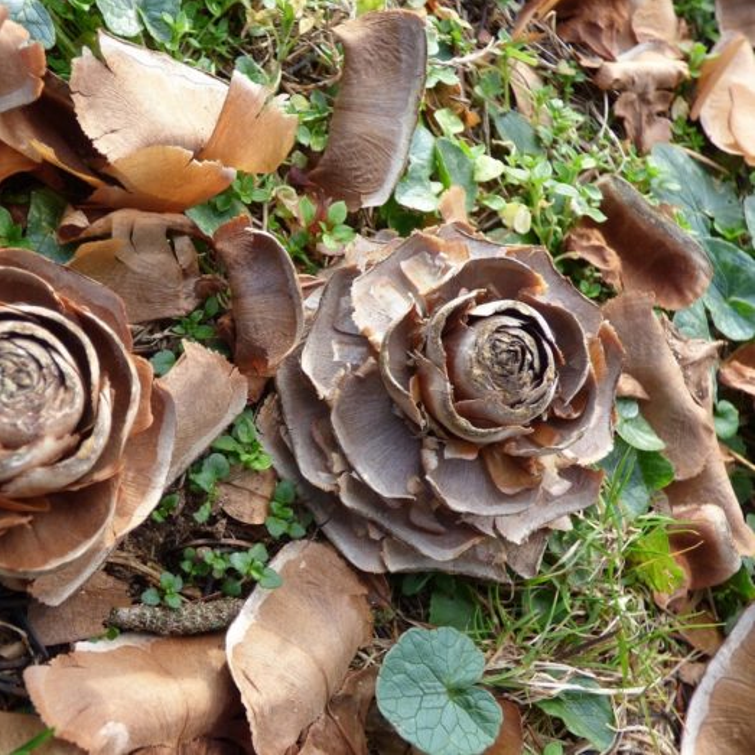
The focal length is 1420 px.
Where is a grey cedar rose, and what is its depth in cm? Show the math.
Location: (446, 406)
Opposite edges: (337, 544), (556, 270)
Size in the image = sqrt((556 - 337)^2 + (544 - 270)^2) = 351 px
Physical size: about 6.1 cm
Depth = focal length * physical size / size in the image = 1420 * 6.1 / 351 = 24.7 cm
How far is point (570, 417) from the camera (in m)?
0.247
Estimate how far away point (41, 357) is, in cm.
20.6
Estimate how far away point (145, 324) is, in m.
0.252
